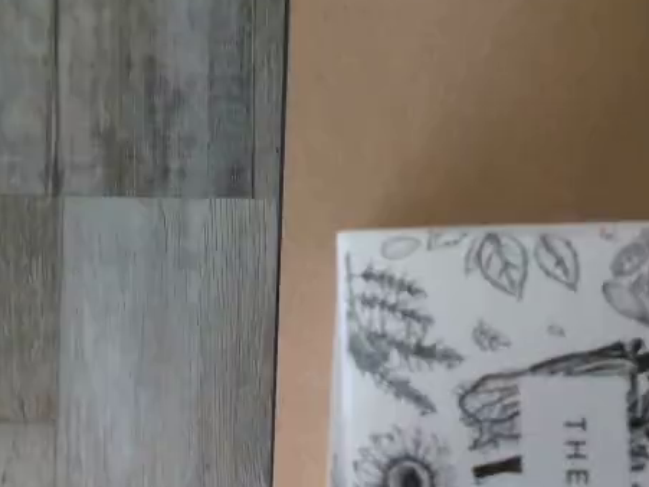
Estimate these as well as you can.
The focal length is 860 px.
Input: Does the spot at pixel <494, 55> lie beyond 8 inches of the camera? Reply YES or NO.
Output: YES
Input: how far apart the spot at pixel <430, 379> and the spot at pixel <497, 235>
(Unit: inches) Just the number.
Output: 0.9
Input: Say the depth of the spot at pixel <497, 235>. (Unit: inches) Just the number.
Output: 4.9
